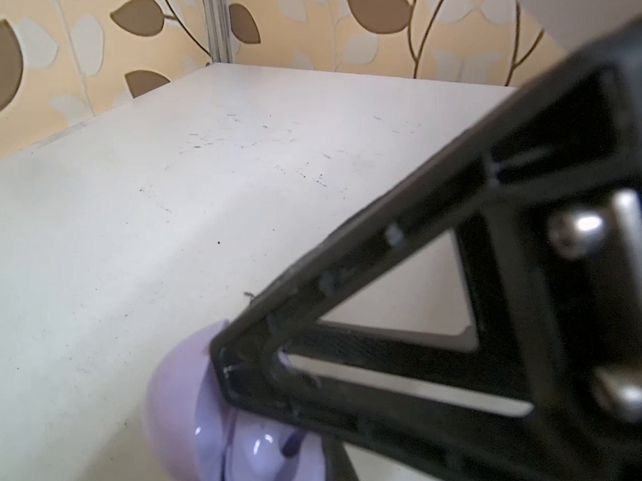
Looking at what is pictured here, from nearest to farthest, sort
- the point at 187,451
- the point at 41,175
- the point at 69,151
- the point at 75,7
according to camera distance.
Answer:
the point at 187,451
the point at 41,175
the point at 69,151
the point at 75,7

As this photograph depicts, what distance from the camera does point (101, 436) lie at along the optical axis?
0.152 meters

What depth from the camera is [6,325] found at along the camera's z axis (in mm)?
198

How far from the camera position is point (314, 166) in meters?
0.358

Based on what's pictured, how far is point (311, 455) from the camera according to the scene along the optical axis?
0.071m

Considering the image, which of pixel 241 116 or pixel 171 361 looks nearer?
pixel 171 361

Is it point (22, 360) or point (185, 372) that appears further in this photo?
point (22, 360)

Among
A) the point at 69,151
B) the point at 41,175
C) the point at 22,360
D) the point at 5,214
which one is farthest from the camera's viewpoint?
the point at 69,151

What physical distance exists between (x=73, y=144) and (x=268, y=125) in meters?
0.251

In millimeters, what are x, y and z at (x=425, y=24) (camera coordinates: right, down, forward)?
(162, -326, 593)

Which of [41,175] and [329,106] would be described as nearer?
[41,175]

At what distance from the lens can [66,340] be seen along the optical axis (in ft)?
0.627

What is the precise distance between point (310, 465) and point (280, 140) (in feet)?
1.228

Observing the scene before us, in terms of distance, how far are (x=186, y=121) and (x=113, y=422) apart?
0.390 m

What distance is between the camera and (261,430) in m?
0.075

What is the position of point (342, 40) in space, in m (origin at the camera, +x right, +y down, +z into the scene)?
(0.033, -0.341, 0.649)

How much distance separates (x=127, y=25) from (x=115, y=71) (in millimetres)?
74

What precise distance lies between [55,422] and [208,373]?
15.0cm

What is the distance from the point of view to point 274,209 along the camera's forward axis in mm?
297

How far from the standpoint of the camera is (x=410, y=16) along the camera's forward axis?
0.594 meters

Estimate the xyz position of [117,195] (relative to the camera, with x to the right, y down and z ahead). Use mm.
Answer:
(-199, -41, 313)

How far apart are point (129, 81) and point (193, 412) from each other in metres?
0.642

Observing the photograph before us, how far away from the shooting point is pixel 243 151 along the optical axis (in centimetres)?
38.6
